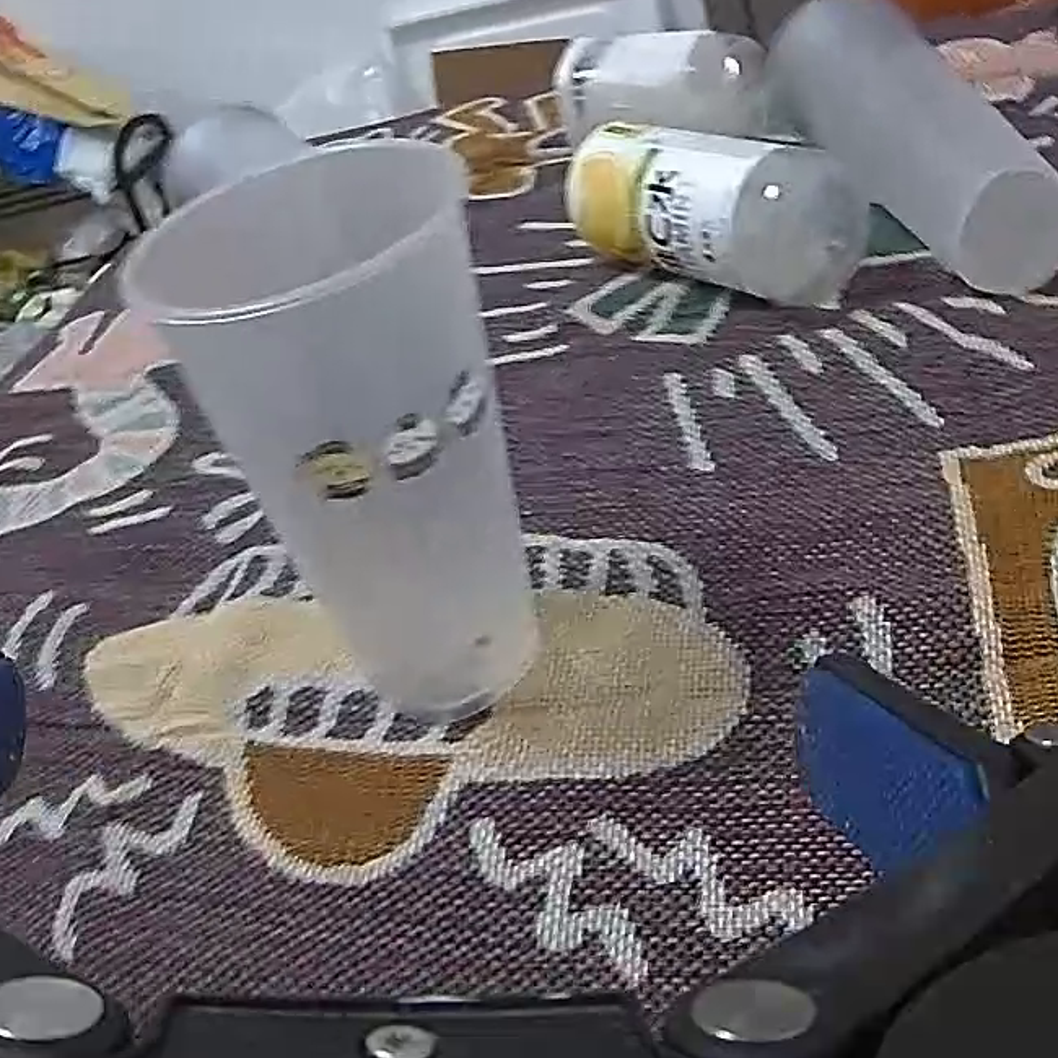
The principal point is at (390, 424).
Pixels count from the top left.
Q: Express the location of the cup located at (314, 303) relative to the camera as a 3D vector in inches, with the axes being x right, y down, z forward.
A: (-0.7, -0.6, 10.2)
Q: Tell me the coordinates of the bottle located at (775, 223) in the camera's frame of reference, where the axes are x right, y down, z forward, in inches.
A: (5.7, -2.2, 17.7)
